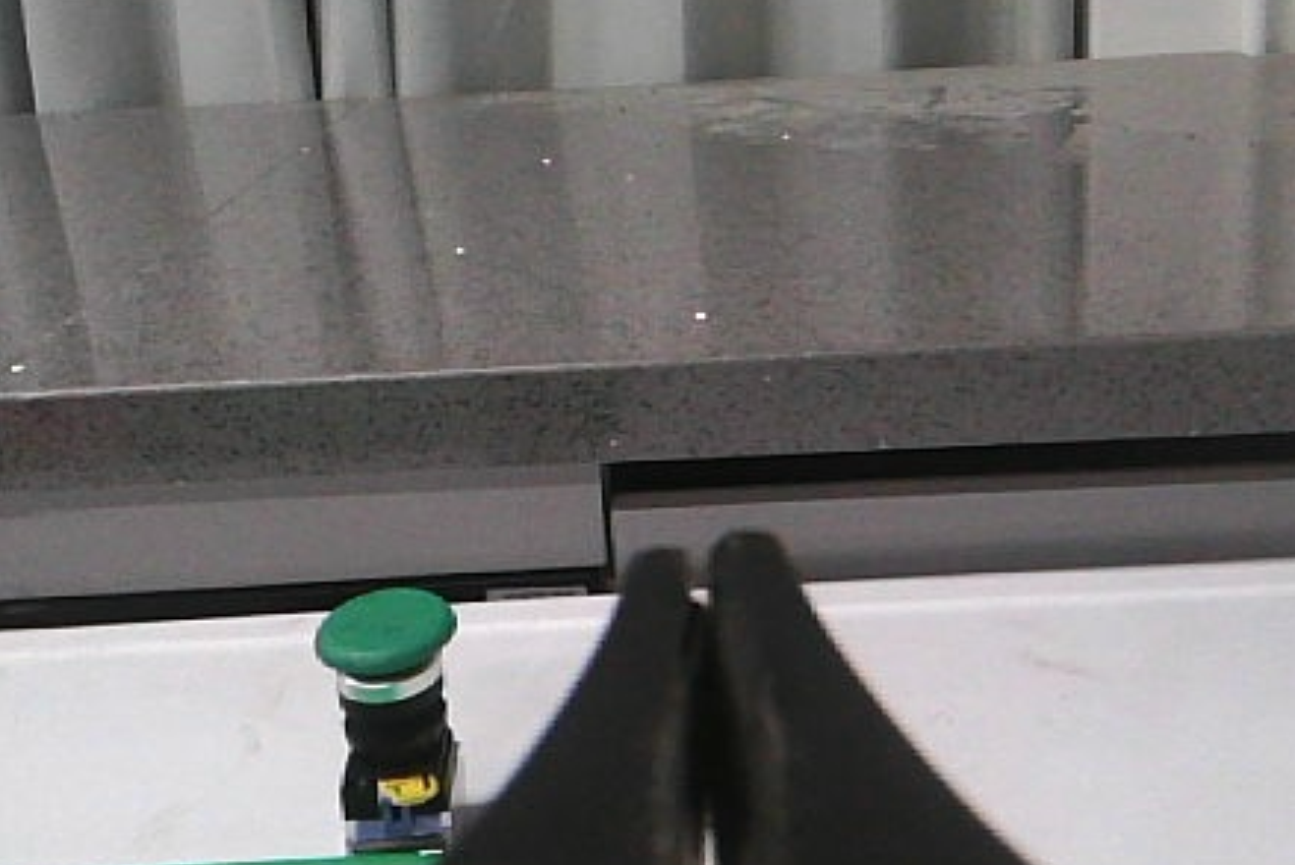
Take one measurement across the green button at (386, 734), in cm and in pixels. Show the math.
Real size ≈ 6.8 cm
Edges: (384, 591), (389, 848)
Apparent size = sqrt((389 - 384)^2 + (848 - 591)^2) = 257 px
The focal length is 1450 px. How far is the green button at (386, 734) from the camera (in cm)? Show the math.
Depth = focal length * real size / apparent size = 1450 * 6.8 / 257 = 38.4 cm
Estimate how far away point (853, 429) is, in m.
0.538
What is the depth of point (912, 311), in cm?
57.4
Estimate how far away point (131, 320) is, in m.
0.614
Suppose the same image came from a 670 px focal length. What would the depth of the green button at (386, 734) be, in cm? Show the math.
Depth = focal length * real size / apparent size = 670 * 6.8 / 257 = 17.7 cm
